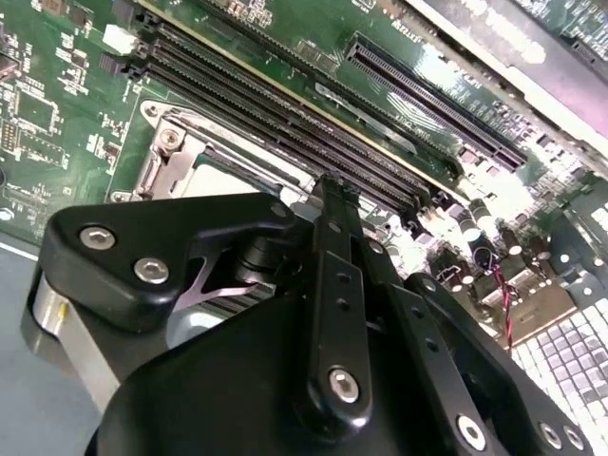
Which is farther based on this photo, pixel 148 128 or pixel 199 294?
pixel 148 128

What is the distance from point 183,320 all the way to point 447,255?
0.542ft

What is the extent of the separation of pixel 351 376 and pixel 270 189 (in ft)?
0.410

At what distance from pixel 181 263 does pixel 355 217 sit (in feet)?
0.246

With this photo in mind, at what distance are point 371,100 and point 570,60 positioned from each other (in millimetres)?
84

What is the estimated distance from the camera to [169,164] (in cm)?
17.2

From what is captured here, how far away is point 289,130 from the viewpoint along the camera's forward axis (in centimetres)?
16.3

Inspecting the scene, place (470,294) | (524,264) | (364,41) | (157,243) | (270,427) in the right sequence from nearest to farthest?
(270,427) → (157,243) → (364,41) → (524,264) → (470,294)

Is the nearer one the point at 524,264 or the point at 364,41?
the point at 364,41

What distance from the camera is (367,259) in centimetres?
11.3

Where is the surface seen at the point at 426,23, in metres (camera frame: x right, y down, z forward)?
(0.025, -0.042, 0.077)

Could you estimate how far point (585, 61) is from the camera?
8.0 cm

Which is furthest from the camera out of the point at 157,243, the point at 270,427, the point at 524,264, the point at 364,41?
the point at 524,264

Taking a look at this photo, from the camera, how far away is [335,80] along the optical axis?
15.1 centimetres

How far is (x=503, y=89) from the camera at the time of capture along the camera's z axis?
0.084 m

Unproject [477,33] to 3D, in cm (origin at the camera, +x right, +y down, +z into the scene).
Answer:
(3.6, -3.9, 7.6)

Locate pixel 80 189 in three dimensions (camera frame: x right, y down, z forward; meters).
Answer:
(-0.114, -0.019, 0.192)

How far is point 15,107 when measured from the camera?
6.54 inches

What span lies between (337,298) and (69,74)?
5.91 inches

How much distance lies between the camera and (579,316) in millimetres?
174

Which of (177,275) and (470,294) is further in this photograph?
(470,294)

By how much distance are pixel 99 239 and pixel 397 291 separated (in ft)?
0.228

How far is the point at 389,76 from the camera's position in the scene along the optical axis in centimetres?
13.9
